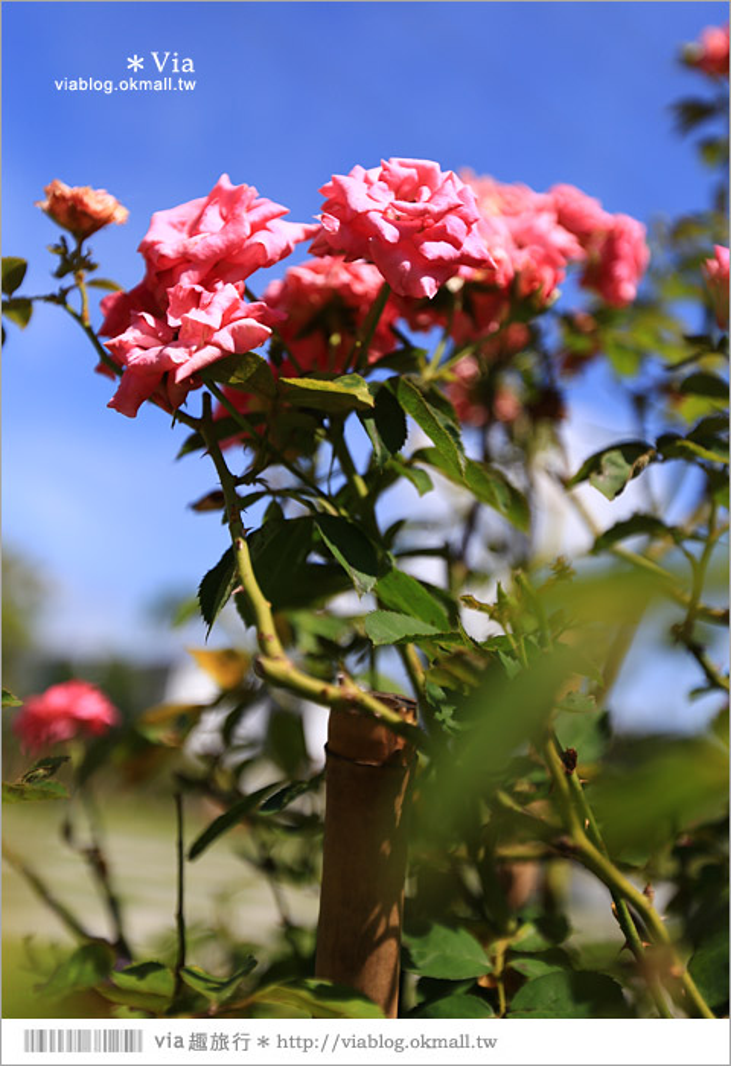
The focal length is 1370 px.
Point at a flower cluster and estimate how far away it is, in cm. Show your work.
Pixel: (194, 293)
Opposite edges: (118, 408), (258, 195)
Size in pixels = √((258 - 118)² + (408 - 195)²) = 255 px
Physical size ≈ 13.2 cm
Depth = focal length × physical size / size in pixels = 1370 × 13.2 / 255 = 70.9 cm
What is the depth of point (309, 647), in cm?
95.5
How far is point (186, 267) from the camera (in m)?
0.71
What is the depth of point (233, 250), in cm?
71.1
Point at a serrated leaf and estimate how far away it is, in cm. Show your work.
Pixel: (319, 999)
Opposite edges: (230, 1005), (381, 1010)
Size in pixels = √((381 - 230)² + (1010 - 1005)²) = 151 px
Physical size ≈ 7.6 cm
Depth = focal length × physical size / size in pixels = 1370 × 7.6 / 151 = 69.0 cm
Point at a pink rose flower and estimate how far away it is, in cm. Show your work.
Pixel: (404, 224)
Opposite edges: (325, 203), (488, 250)
Size in pixels = √((488 - 325)² + (250 - 203)²) = 170 px
Physical size ≈ 8.9 cm
Depth = focal length × physical size / size in pixels = 1370 × 8.9 / 170 = 71.7 cm
